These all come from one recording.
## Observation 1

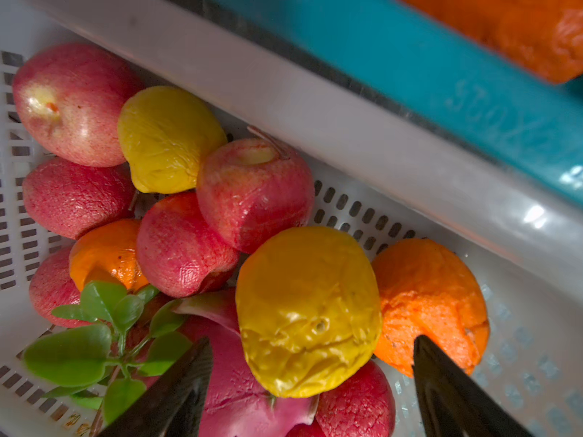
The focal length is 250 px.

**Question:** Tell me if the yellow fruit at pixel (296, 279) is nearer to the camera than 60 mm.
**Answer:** No

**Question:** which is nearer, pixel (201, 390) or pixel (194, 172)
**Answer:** Between pixel (201, 390) and pixel (194, 172), the one that comes first in depth is pixel (201, 390).

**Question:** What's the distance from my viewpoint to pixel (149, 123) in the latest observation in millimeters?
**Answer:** Along the camera's viewing axis, pixel (149, 123) in the latest observation is 123 mm out.

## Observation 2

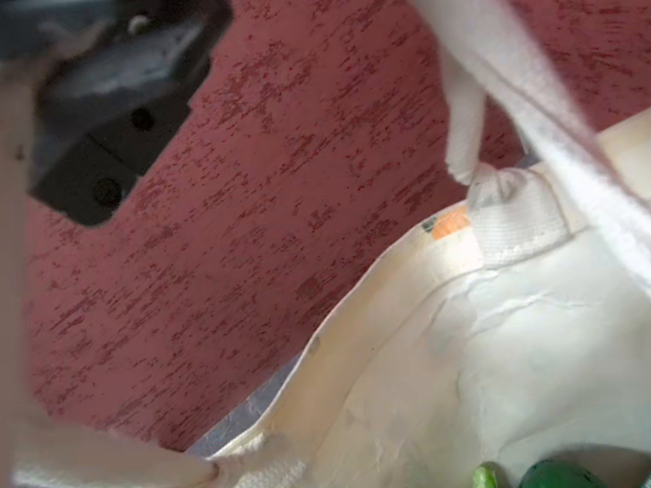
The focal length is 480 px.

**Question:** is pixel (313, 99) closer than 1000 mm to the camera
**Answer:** Yes

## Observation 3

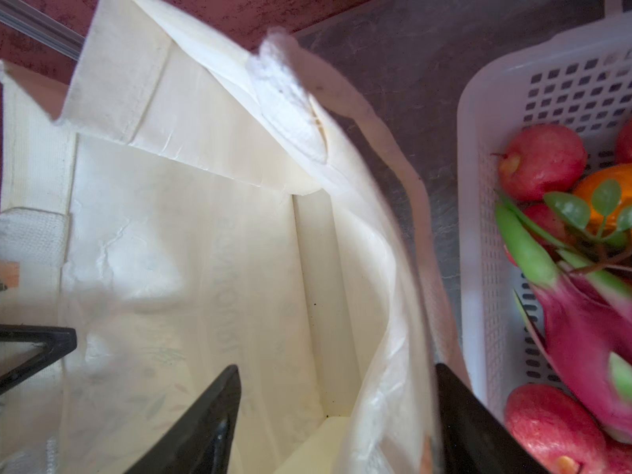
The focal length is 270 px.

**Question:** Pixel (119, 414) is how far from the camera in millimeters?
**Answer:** Pixel (119, 414) has a depth from the camera of 219 mm.

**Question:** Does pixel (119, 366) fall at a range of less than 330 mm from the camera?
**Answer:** Yes

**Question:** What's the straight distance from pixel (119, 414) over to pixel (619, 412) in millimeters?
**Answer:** The Euclidean distance from pixel (119, 414) to pixel (619, 412) measures 346 mm.

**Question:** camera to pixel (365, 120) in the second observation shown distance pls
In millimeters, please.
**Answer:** The distance between the camera and pixel (365, 120) in the second observation shown comes out to 655 mm.

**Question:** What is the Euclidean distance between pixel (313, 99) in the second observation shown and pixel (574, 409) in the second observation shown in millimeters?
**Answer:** The straight-line distance between pixel (313, 99) in the second observation shown and pixel (574, 409) in the second observation shown is 482 mm.

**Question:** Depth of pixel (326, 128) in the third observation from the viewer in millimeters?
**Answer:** The picture puts pixel (326, 128) in the third observation at a depth of 77 mm.

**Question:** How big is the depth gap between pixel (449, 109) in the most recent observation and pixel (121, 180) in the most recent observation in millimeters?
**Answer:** Behind pixel (121, 180) in the most recent observation, at a greater camera distance, sits pixel (449, 109) in the most recent observation, by 80 mm.

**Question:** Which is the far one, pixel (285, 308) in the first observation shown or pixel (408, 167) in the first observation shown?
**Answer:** Of pixel (285, 308) in the first observation shown and pixel (408, 167) in the first observation shown, the more remote from the camera is pixel (285, 308) in the first observation shown.

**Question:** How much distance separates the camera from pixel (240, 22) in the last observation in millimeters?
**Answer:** The z-distance from the camera to pixel (240, 22) in the last observation is 459 mm.

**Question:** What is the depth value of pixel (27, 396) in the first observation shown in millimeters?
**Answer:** From the lens, pixel (27, 396) in the first observation shown is about 193 mm away.

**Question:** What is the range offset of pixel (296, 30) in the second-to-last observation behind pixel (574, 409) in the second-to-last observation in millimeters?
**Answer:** Pixel (296, 30) in the second-to-last observation sits deeper in the scene than pixel (574, 409) in the second-to-last observation, by 343 mm.

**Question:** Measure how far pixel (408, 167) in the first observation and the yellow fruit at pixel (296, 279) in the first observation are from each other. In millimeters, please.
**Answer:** The 3D distance between pixel (408, 167) in the first observation and the yellow fruit at pixel (296, 279) in the first observation comes to 57 mm.

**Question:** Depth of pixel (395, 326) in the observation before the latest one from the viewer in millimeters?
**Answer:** The estimated depth of pixel (395, 326) in the observation before the latest one from the camera is 229 mm.

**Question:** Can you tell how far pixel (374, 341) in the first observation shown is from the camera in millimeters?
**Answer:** Pixel (374, 341) in the first observation shown lies at roughly 101 mm from the camera.

